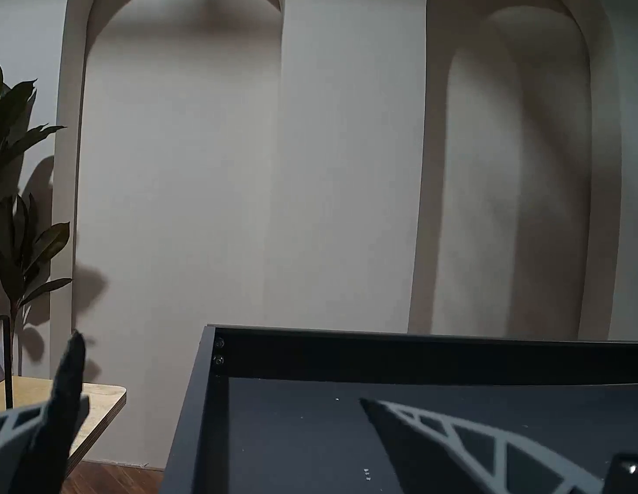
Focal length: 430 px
Operator: In three-dimensional space, how far apart are the spot at (98, 480) and the spot at (144, 233)?
A. 2.3 feet B. 3.2 feet
Robot: B
Operator: Say how far the spot at (428, 113) is from the spot at (546, 92).
A. 1.7 feet B. 2.9 feet C. 5.0 feet
Robot: A
Operator: Report the depth value at the spot at (546, 92).
A. 9.9 feet B. 5.9 feet
Robot: B
Operator: The spot at (144, 233) is less than 3 feet from camera, true?
A. Yes B. No
Robot: B
Operator: Where along the depth axis is the spot at (202, 274), counting from the camera?
A. 11.3 feet B. 5.3 feet C. 7.7 feet
Robot: B
Operator: Which is closer to where the photo was taken from, the spot at (43, 376) or the spot at (428, 113)?
A. the spot at (428, 113) B. the spot at (43, 376)
Robot: B
